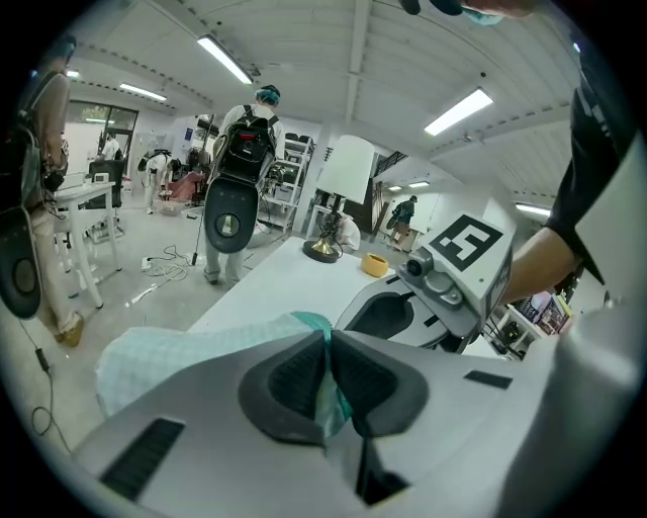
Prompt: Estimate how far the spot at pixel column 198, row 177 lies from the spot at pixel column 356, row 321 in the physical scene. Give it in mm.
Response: 3836

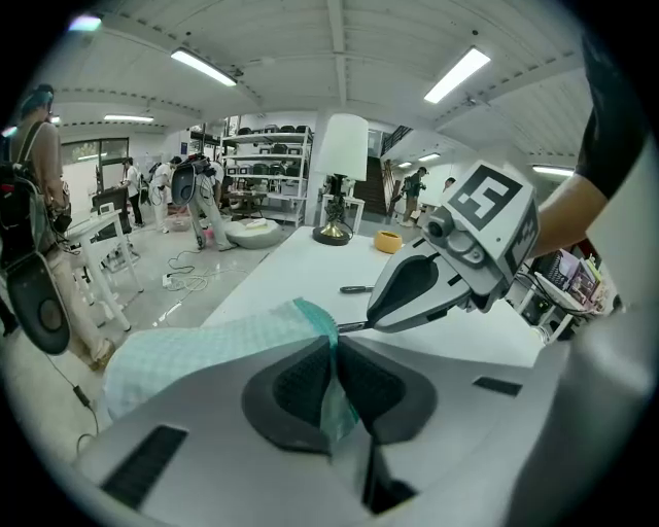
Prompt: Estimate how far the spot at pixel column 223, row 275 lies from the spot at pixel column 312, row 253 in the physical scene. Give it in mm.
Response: 1487

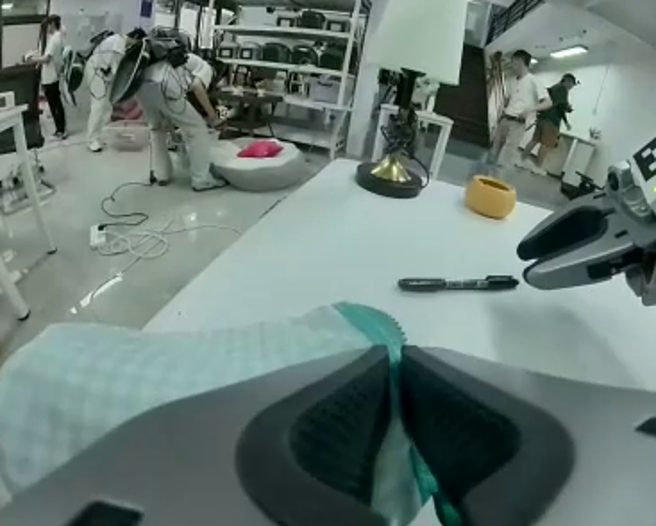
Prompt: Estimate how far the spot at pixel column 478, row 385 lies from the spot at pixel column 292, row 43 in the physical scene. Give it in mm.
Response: 3796

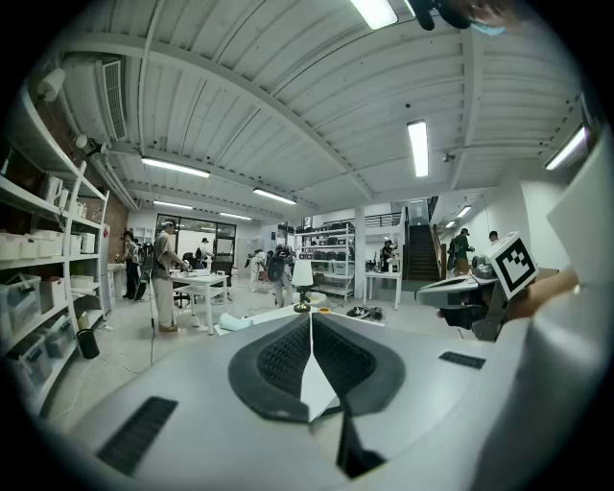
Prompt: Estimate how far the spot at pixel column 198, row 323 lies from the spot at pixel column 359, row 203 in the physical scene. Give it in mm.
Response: 4536

